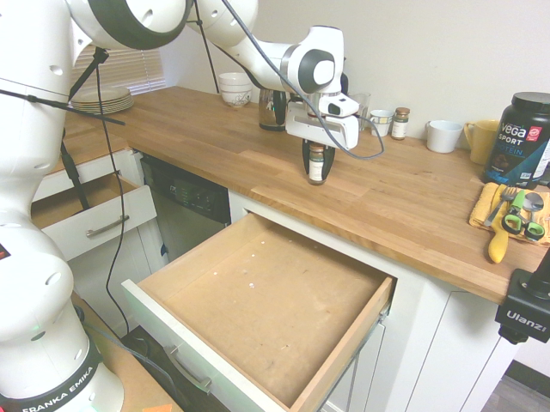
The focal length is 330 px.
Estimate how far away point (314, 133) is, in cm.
81.6
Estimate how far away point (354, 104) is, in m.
0.745
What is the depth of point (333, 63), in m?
0.675
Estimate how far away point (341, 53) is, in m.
0.712
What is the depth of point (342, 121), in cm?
73.8
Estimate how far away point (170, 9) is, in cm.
33.5
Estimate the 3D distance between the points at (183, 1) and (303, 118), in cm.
50.5
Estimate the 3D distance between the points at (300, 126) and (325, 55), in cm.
21.3
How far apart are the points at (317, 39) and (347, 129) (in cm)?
19.3
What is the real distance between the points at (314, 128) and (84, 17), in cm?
55.0
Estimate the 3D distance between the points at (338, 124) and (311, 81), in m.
0.143
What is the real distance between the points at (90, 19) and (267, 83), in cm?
41.3
